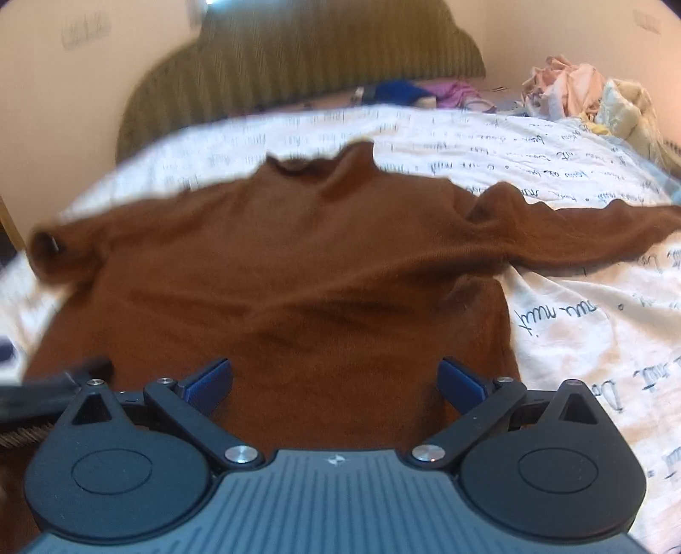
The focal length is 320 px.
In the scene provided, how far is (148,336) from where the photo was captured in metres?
0.225

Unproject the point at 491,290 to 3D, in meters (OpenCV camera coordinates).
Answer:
(0.109, 0.003, 0.206)

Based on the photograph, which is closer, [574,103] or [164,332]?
[164,332]

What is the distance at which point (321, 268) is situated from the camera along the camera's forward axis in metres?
0.260

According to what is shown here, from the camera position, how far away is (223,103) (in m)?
0.944

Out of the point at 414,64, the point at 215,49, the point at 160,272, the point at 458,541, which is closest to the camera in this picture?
the point at 458,541

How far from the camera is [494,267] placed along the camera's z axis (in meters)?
0.227

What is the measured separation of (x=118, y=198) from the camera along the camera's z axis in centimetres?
42.9

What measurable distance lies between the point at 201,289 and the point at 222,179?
9.66 inches

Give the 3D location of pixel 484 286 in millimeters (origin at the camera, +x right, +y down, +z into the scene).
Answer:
(104, 0, 208)

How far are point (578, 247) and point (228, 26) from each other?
1.200m

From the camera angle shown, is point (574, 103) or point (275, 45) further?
point (275, 45)

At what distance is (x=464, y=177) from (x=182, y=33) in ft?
3.556

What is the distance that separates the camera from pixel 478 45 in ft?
5.094

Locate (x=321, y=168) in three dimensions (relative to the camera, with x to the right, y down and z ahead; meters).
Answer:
(-0.020, -0.154, 0.396)

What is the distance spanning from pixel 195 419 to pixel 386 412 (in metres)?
0.121

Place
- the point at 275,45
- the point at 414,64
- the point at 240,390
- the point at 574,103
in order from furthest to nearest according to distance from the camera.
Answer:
the point at 414,64
the point at 275,45
the point at 574,103
the point at 240,390

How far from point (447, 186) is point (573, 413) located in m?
0.305

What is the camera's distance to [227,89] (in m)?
0.922

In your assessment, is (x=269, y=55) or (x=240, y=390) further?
(x=269, y=55)

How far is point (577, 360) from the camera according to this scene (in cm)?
16.2

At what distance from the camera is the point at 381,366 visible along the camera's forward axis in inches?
7.41

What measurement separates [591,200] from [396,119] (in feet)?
1.179
